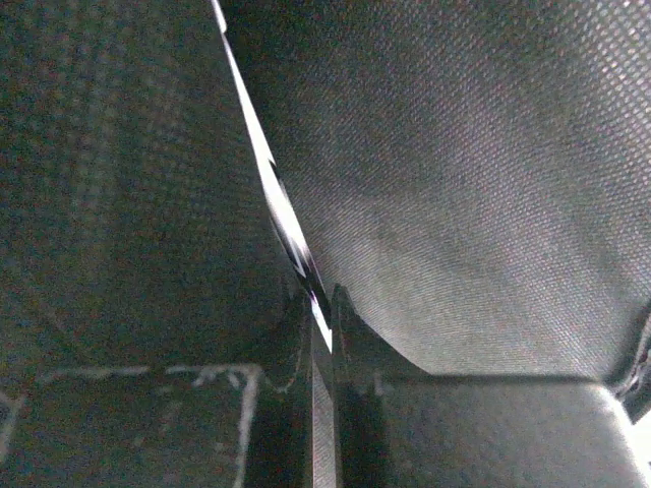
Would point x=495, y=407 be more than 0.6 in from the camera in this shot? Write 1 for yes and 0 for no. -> 1
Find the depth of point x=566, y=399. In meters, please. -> around 0.032 m
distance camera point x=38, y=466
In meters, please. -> around 0.029 m
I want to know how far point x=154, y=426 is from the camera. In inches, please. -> around 1.2 in
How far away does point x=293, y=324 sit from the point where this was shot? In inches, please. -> around 4.1 in
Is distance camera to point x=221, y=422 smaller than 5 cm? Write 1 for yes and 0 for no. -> 1
